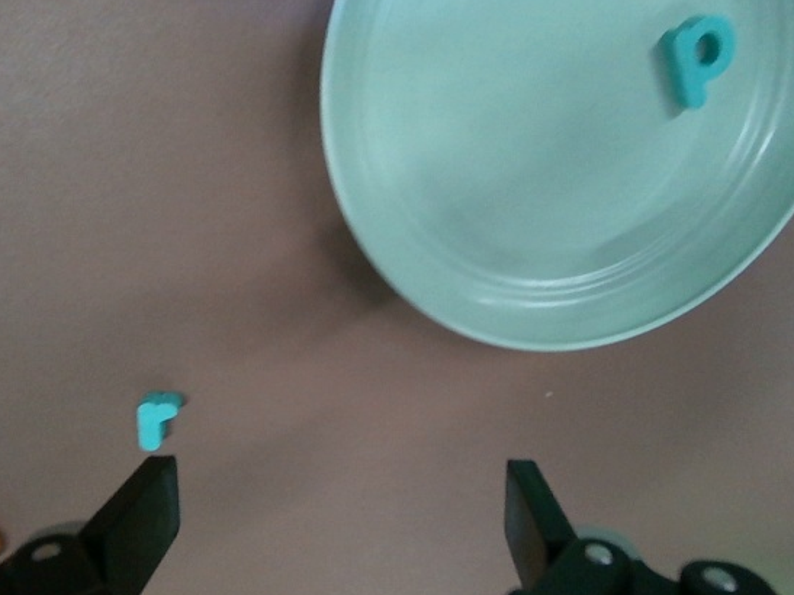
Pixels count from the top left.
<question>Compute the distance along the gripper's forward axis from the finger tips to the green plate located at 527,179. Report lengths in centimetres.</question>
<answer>7.3</answer>
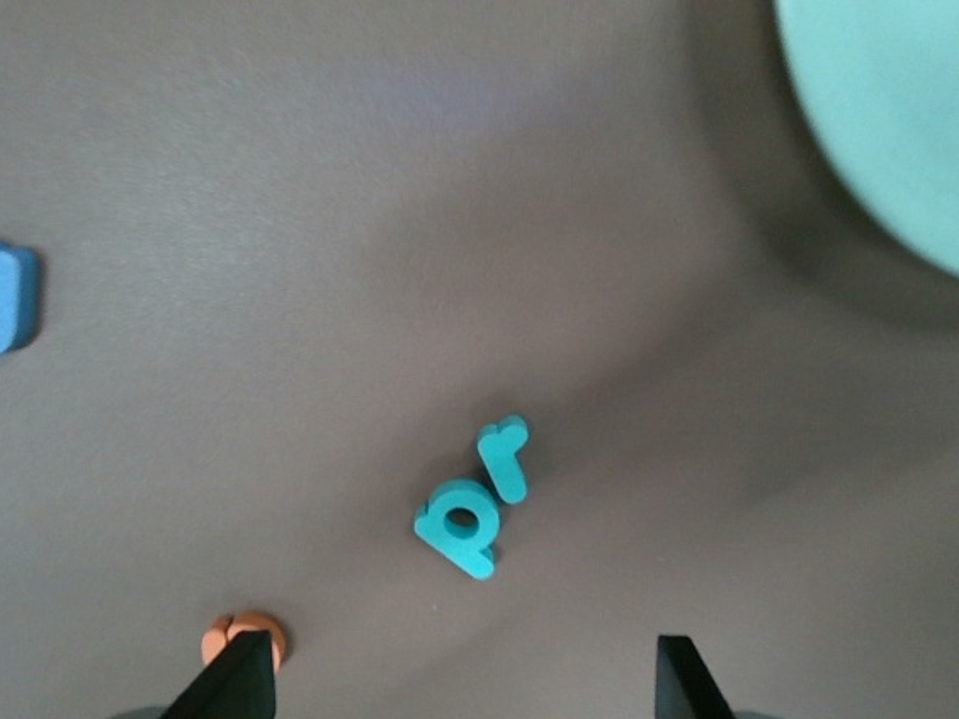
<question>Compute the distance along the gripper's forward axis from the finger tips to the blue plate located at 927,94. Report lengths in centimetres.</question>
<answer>3.3</answer>
